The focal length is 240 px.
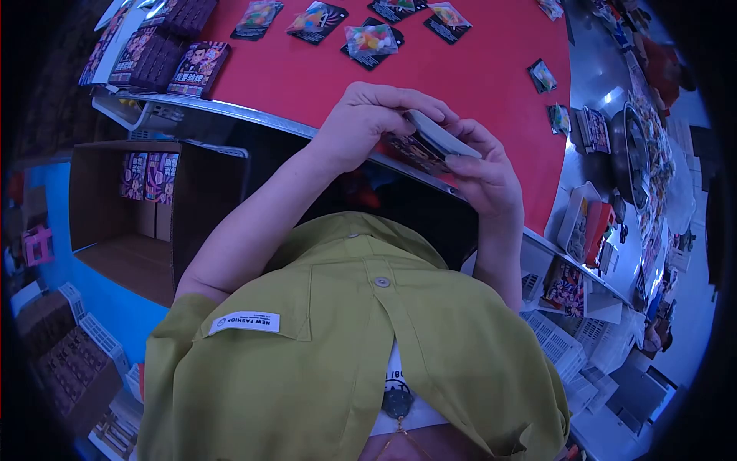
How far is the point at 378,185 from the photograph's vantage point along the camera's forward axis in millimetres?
862

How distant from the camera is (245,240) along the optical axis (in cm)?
21.1

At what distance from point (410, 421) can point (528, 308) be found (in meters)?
0.879

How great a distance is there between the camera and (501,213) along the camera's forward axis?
0.775ft

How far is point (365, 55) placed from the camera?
0.267m

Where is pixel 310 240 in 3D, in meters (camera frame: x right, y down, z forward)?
(-0.067, 0.013, 0.291)

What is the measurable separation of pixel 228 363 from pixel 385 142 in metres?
0.296

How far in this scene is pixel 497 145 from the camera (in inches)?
8.42

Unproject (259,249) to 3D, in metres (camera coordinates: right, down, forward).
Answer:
(-0.106, 0.020, 0.224)

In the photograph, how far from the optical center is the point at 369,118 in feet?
0.578

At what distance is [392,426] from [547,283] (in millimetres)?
1069

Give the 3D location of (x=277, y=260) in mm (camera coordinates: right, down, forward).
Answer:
(-109, 37, 281)

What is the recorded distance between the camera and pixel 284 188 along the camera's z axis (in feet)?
0.693

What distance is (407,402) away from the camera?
0.129 metres

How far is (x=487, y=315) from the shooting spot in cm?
18.2
